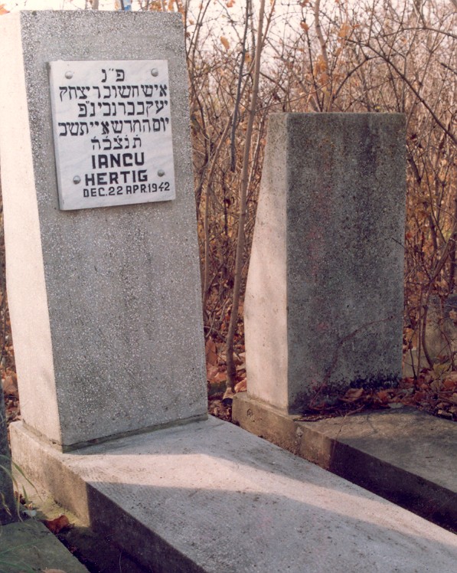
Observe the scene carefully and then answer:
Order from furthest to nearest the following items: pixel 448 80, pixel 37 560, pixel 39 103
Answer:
pixel 448 80 > pixel 39 103 > pixel 37 560

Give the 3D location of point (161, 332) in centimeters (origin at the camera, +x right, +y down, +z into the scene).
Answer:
(-32, 21, 364)

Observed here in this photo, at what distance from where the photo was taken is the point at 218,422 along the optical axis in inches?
149

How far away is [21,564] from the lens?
7.69ft

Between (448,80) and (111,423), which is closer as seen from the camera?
(111,423)

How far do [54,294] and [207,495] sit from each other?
3.58 ft

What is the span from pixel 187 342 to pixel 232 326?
1056mm

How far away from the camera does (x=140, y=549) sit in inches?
110

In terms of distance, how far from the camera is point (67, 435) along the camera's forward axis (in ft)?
11.3

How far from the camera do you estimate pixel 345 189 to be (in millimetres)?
3854

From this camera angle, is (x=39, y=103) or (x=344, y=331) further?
(x=344, y=331)

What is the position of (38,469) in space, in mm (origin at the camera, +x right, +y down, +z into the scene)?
(-873, 843, 3561)

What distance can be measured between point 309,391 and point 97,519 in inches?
52.4

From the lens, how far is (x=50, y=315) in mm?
3348

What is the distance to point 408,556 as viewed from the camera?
2.51m

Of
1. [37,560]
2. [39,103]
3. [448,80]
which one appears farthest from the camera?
[448,80]

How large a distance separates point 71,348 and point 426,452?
5.34 ft

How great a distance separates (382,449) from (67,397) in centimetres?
142

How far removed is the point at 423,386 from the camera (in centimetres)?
417

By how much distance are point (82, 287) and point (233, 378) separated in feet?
5.55

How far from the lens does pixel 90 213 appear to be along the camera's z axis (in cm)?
339

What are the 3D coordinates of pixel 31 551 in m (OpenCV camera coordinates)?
(-0.70, 0.94, 2.75)
